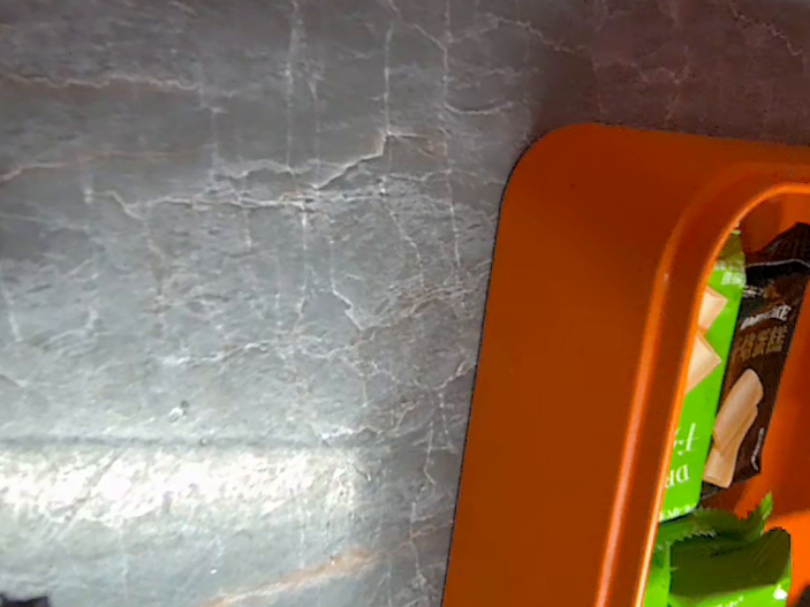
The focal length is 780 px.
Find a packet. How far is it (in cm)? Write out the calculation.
Position in the image: (778, 272)
Edge pixels: (720, 489), (790, 227)
Apparent span = √((790 - 720)² + (489 - 227)²) = 271 px
Physical span ≈ 7.2 cm
Distance = focal length × physical span / apparent span = 780 × 7.2 / 271 = 20.7 cm
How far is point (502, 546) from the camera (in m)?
0.181
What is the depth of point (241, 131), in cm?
15.4
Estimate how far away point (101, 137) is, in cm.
14.2
